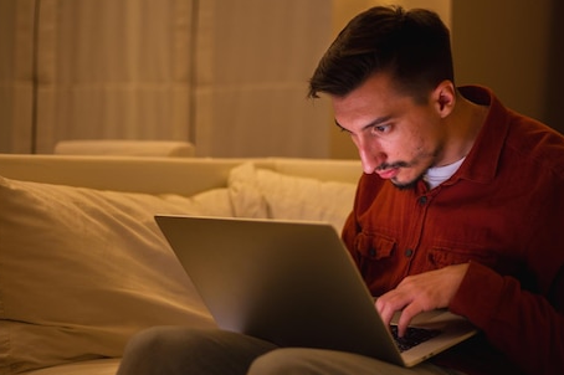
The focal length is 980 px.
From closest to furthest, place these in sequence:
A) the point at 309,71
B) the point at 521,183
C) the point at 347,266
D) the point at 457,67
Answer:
the point at 347,266
the point at 521,183
the point at 457,67
the point at 309,71

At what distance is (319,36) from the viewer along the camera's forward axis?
11.6 ft

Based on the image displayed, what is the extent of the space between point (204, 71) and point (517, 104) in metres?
1.25

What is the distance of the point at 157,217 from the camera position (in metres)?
1.44

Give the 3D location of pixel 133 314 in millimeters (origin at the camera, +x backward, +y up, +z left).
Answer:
(-2003, -259, 302)

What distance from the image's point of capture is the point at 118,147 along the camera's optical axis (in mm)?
2949

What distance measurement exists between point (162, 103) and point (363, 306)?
108 inches

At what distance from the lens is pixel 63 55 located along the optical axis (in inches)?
159

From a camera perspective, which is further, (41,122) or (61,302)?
(41,122)

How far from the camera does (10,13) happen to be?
406cm

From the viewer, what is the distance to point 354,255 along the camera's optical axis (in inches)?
68.6

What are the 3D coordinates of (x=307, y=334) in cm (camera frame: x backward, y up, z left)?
(-143, -21, -4)

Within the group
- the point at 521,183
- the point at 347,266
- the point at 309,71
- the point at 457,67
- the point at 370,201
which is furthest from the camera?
the point at 309,71

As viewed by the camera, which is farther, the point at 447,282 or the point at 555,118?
the point at 555,118

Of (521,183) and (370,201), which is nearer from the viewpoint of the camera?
(521,183)

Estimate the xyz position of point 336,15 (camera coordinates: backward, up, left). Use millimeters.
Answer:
(-3066, 540, -170)

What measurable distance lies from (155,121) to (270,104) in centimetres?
51

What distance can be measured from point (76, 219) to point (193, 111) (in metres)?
1.90

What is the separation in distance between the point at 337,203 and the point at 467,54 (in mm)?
947

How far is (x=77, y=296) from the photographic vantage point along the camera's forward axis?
6.42ft

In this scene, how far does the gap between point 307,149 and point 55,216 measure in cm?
169

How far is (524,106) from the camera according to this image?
324cm

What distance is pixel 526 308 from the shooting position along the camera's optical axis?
1.33 meters
